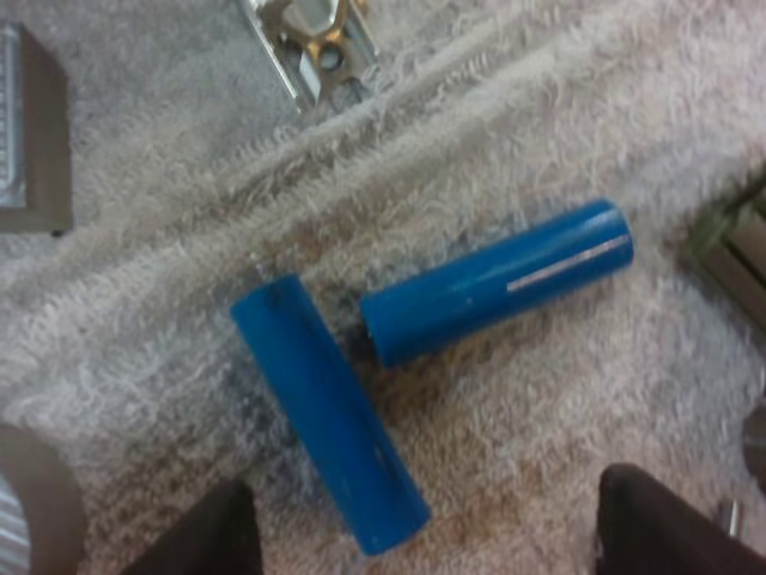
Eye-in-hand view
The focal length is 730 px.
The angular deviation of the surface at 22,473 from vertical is 0°.
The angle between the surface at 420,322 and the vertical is 82°.
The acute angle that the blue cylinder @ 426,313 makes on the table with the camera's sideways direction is 23°.
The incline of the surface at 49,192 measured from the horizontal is 88°.
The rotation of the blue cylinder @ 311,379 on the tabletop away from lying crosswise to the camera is 60°.
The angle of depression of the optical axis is 84°.
